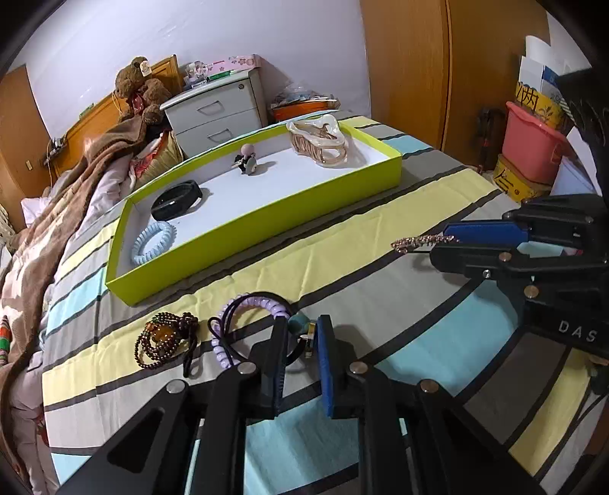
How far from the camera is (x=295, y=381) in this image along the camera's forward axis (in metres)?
0.115

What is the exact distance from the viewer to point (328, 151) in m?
0.214

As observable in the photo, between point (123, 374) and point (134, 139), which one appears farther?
point (134, 139)

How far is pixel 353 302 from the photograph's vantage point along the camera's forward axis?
0.139 meters

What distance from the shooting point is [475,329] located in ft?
0.364

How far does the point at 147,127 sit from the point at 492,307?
1252mm

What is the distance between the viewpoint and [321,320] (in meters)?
0.110

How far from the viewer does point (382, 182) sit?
0.615 ft

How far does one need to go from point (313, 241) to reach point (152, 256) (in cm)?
14.6

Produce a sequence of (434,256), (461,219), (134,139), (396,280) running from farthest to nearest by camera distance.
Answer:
(134,139), (461,219), (396,280), (434,256)

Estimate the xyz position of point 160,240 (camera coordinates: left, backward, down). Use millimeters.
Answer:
(133, -193, -21)

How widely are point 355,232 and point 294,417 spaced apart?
13.2 centimetres

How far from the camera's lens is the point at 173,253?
0.481 feet

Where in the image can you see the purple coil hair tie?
(244, 324)

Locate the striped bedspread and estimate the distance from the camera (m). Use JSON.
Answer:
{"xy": [343, 274], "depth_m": 0.152}

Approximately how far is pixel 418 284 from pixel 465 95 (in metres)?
0.714

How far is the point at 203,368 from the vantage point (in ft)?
0.412

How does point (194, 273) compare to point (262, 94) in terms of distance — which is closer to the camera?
point (194, 273)

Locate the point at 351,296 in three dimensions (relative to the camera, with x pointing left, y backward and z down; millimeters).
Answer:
(-31, -142, 21)
